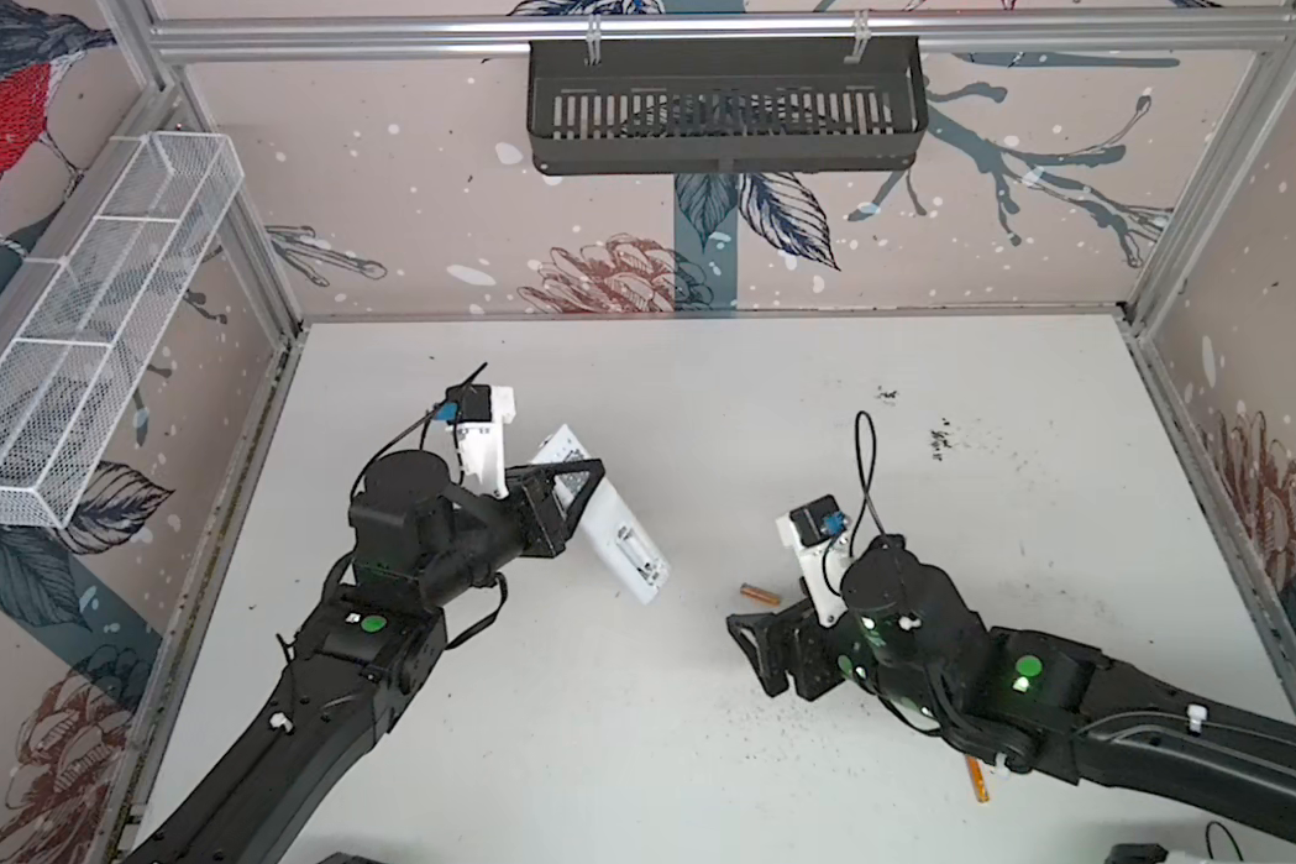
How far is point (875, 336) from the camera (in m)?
1.251
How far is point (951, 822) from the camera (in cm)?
82.6
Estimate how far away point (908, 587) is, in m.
0.575
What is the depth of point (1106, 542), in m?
1.009
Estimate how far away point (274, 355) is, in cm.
129.0
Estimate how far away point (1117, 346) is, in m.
1.215
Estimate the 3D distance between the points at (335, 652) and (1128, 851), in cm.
60.3
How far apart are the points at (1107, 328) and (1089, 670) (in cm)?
81.2
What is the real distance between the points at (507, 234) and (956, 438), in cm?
64.0
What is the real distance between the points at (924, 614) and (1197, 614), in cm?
56.2
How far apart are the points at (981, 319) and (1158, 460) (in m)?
0.302
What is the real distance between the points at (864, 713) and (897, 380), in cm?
45.3
